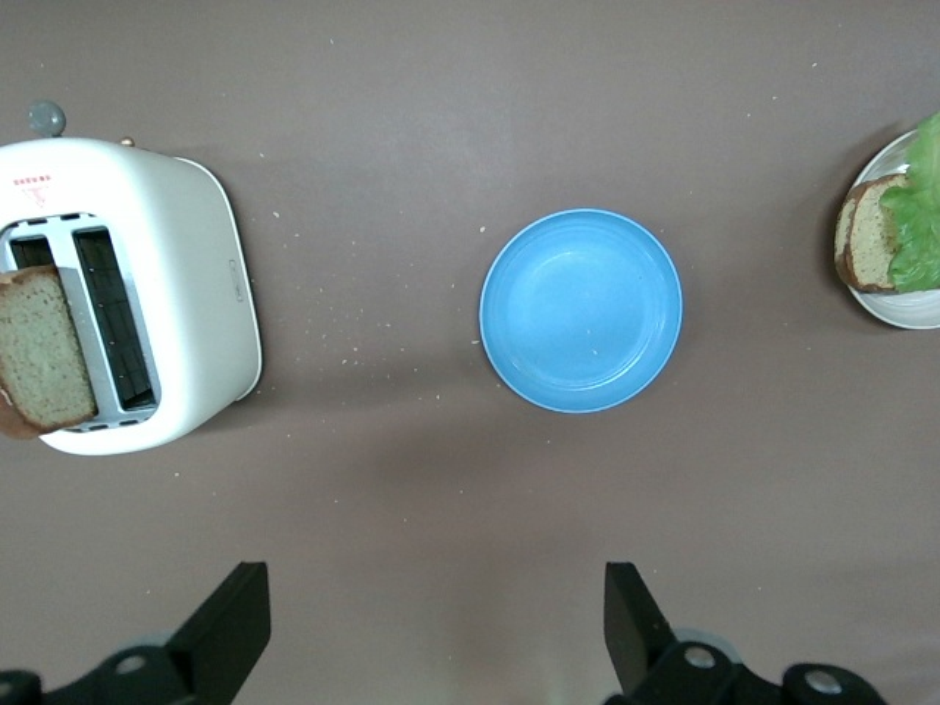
For the TCP to reach the toaster at (135, 223), what translation is needed in the TCP frame?
[A] left: 219 mm, then up: 134 mm, then forward: 230 mm
[B] right: 219 mm, then down: 134 mm, then forward: 230 mm
[C] left: 219 mm, then down: 134 mm, then forward: 230 mm
[D] right: 219 mm, then up: 134 mm, then forward: 230 mm
A
I'm aiming for the slice at (47, 395): left or right from here?
[A] right
[B] left
B
How much reach is still needed along the approach axis to get level with the blue plate at (582, 293)?
[A] 409 mm
[B] 204 mm
A
Relative to the claw's center line in the wrist camera, how far up or down is the slice at (47, 395)?
[A] up: 20 mm
[B] down: 20 mm
A
Move the jaws to point at the blue plate at (582, 293): how far each way?
[A] right: 116 mm, then down: 91 mm
[B] left: 116 mm, then down: 91 mm
[C] left: 116 mm, then up: 91 mm
[D] right: 116 mm, then up: 91 mm
D
